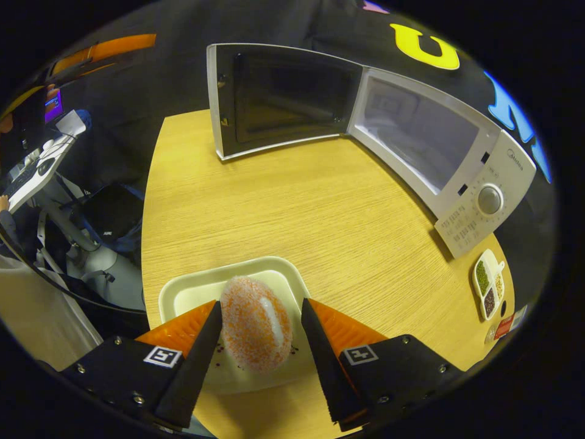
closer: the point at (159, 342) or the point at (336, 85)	point at (159, 342)
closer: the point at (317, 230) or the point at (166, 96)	point at (317, 230)
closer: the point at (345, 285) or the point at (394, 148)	point at (345, 285)
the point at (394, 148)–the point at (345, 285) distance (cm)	36.0
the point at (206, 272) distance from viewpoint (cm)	16.8
